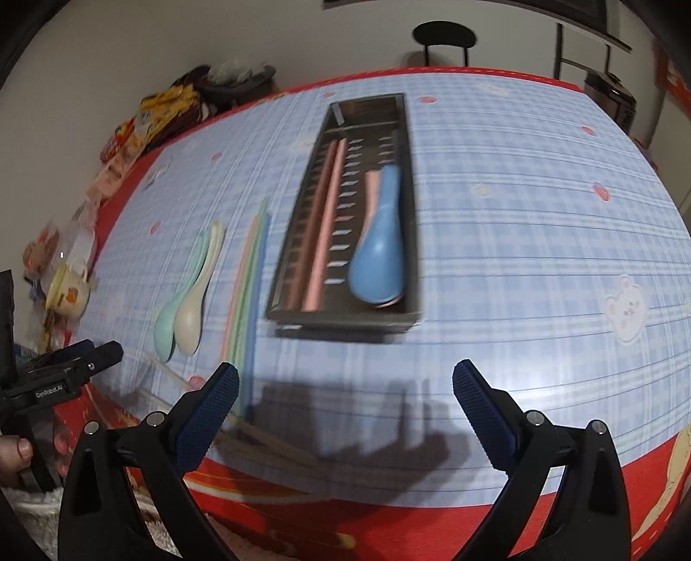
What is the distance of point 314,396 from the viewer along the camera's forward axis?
17.3 centimetres

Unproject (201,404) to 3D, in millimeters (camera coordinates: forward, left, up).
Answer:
(72, 47, -39)

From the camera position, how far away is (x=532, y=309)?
15.7cm

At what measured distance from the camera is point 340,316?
0.494ft

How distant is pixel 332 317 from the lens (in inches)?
5.98

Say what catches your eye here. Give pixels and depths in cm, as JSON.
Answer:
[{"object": "dark slotted utensil tray", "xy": [302, 241], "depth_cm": 20.3}]

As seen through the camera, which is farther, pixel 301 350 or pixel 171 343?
pixel 171 343

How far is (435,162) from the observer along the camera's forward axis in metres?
0.242

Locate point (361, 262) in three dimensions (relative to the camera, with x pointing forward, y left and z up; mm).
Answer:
(181, -12, 17)

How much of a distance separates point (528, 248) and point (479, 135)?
0.543ft

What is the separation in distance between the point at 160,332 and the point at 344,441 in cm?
20.1

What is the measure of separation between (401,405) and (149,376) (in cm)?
25.7

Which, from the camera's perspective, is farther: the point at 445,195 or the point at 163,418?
the point at 445,195

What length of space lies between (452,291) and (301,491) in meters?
0.180

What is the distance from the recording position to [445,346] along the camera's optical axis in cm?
16.6

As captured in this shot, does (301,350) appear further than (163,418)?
Yes

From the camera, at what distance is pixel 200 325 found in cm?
22.7

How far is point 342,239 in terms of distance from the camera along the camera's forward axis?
225mm
